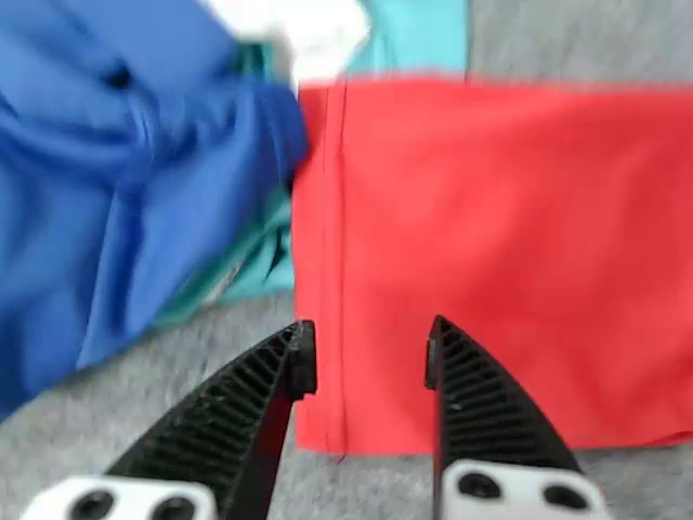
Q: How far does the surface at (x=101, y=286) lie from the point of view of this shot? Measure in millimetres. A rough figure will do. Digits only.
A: 154
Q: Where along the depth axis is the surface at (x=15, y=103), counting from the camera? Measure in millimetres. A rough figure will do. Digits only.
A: 135
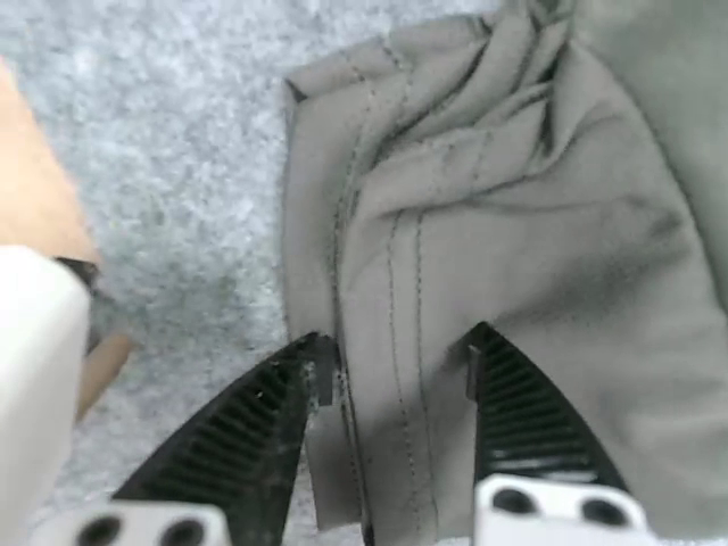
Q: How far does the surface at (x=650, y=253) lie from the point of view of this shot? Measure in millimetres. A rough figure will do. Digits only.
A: 113
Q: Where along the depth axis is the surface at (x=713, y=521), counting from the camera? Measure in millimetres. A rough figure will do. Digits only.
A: 137
